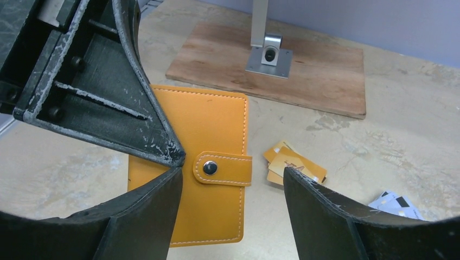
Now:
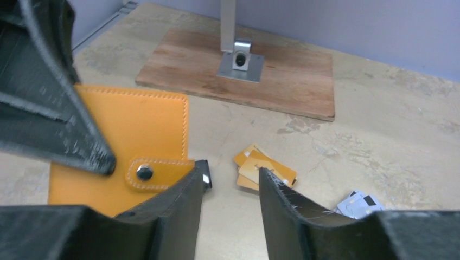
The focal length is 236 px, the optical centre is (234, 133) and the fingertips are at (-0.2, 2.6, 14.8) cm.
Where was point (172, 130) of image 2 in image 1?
[234, 127]
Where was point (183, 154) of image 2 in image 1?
[243, 151]
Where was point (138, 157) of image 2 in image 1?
[205, 153]
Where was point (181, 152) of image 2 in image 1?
[241, 149]
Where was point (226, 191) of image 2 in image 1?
[256, 186]
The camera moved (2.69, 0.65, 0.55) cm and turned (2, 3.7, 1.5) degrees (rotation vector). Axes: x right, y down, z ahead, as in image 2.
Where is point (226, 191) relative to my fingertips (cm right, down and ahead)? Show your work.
Match in image 1: (256, 186)
Lens distortion: small
Corrected for the turn = (256, 186) rotated by (-2, -3.7, -1.5) degrees = (242, 194)
Shift in x = 242 - 226 = 16 px
Pixels from centre = 242 - 234 = 8 px
Depth = (focal length · move right - pixels from centre · move ahead) / shift = (236 · 2.69 - 8 · 0.55) / 16 = (634.84 - 4.4) / 16 = 630.44 / 16 = 39.4 cm
Right of the camera = (x - centre x) · depth / focal length = (226 - 234) · 39.4 / 236 = -1.3 cm
Down from the camera = (y - centre y) · depth / focal length = (191 - 133) · 39.4 / 236 = 9.7 cm
From the fingertips = (right, down, depth) - fingertips = (-1.3, 9.7, 39.4) - (-0.2, 2.6, 14.8) = (-1.1, 7.1, 24.6) cm
Would the fingertips close on that exact spot? no
